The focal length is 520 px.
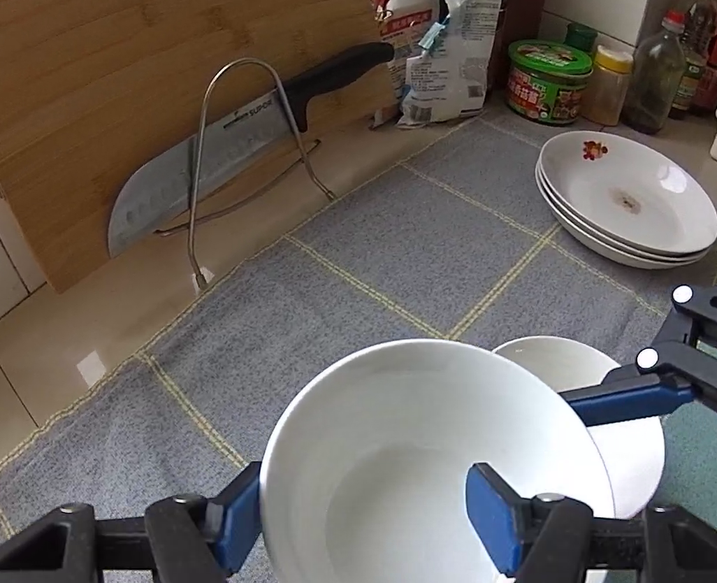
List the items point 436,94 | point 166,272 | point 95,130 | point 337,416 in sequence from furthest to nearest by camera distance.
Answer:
point 436,94 > point 166,272 > point 95,130 > point 337,416

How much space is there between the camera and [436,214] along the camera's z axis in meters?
0.449

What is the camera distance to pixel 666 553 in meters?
0.070

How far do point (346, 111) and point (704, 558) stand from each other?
1.450ft

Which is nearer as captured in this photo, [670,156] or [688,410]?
[688,410]

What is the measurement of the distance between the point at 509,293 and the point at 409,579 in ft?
0.913

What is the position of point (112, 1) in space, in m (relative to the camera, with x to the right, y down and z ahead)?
(-0.165, -0.200, 0.284)

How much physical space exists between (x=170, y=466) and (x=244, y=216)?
0.758ft

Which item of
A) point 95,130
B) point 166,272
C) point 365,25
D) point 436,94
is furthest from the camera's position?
point 436,94

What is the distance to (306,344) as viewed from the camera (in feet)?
1.140

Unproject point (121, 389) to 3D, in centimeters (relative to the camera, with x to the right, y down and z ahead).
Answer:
(-15.6, 6.1, 31.3)

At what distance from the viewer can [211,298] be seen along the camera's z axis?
376 mm

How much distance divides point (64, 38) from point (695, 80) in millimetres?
767

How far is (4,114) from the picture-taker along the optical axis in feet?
0.834

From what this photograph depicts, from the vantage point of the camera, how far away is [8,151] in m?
0.261

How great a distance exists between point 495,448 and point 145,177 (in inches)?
11.07

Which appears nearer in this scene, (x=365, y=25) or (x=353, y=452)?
(x=353, y=452)

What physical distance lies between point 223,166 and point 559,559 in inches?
14.01

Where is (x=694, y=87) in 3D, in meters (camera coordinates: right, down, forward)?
(0.487, -0.318, 0.610)

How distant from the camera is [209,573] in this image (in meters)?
0.070

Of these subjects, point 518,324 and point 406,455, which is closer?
point 406,455

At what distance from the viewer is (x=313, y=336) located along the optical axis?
0.353m

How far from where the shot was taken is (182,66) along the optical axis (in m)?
0.333
